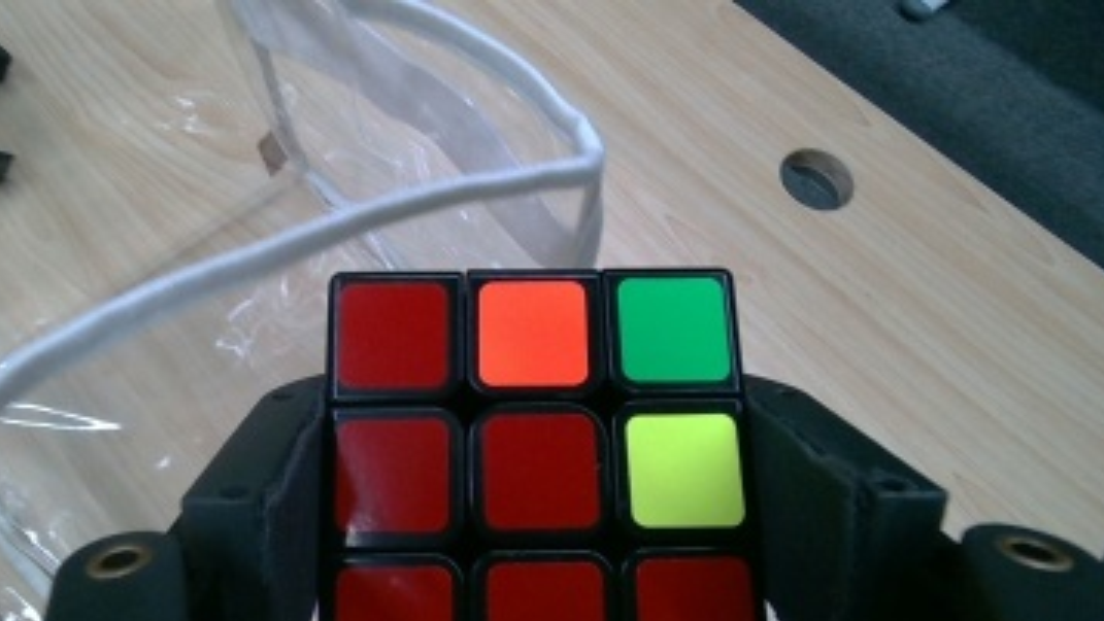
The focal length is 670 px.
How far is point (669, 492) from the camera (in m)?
0.087
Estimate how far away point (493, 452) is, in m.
0.089
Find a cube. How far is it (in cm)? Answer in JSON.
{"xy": [542, 483], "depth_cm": 8.8}
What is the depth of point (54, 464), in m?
0.336
